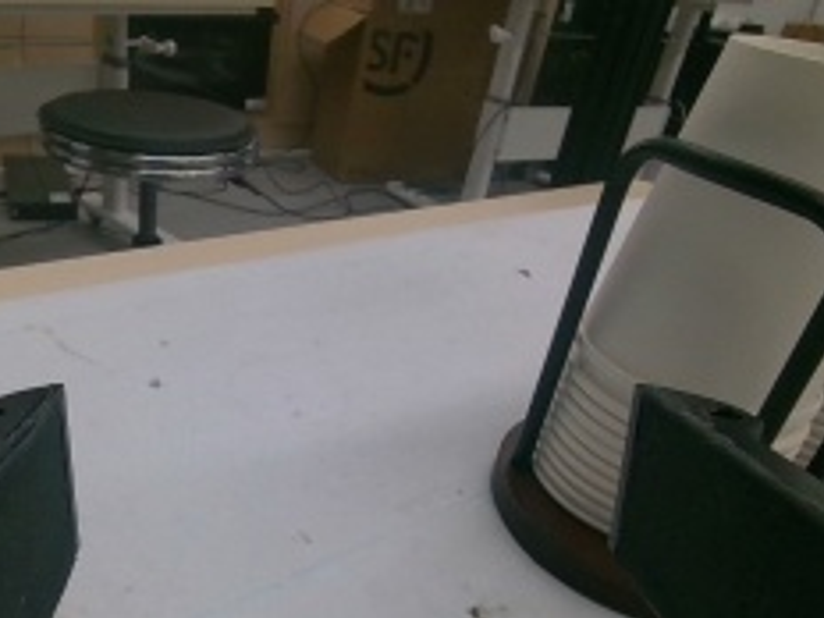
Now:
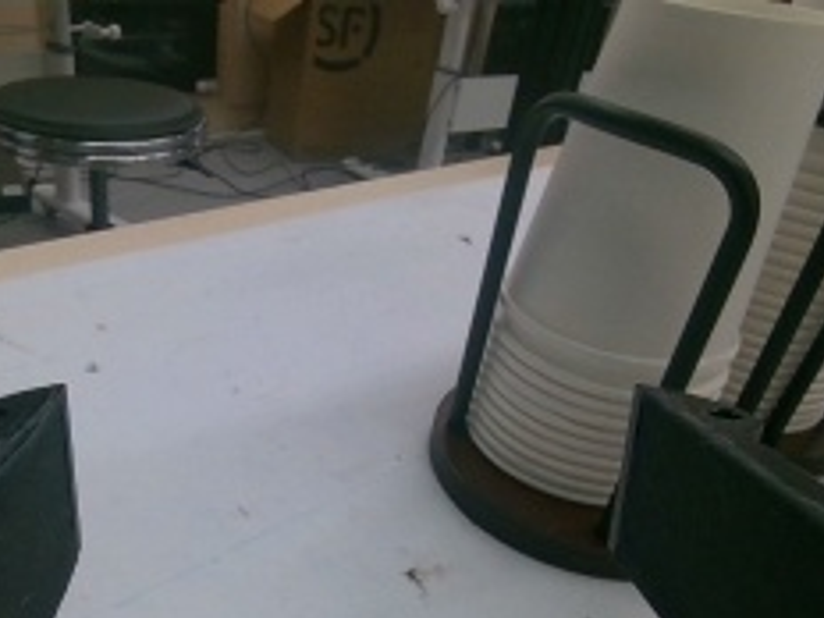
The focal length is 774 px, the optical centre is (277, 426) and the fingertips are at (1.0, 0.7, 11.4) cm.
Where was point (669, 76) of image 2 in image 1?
[770, 126]
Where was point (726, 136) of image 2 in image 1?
out of view
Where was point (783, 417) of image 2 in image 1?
out of view
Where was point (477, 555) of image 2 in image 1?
[542, 597]
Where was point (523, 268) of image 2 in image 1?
[604, 306]
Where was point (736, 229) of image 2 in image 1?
out of view
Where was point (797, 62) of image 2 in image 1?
out of view
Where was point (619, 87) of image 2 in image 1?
[717, 133]
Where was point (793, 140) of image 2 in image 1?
out of view
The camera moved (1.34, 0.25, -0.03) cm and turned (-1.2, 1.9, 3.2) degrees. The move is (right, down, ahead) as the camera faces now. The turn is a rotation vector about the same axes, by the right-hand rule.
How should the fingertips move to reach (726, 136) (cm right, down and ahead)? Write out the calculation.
In image 1: out of view, so can't triangulate
Depth by eye ~ 18.7 cm
Right of the camera ~ 11.0 cm
Down from the camera ~ -7.1 cm
From the fingertips = (right, down, depth) - fingertips = (11.0, -7.1, 18.7) - (1.0, 0.7, 11.4) = (10.0, -7.8, 7.3) cm
Between the fingers? no
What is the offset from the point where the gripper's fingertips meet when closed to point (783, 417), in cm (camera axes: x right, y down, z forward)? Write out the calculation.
In image 1: out of view, so can't triangulate
Depth by eye ~ 26.9 cm
Right of the camera ~ 17.8 cm
Down from the camera ~ -0.3 cm
From the fingertips = (right, down, depth) - fingertips = (17.8, -0.3, 26.9) - (1.0, 0.7, 11.4) = (16.8, -1.0, 15.5) cm
Between the fingers? no
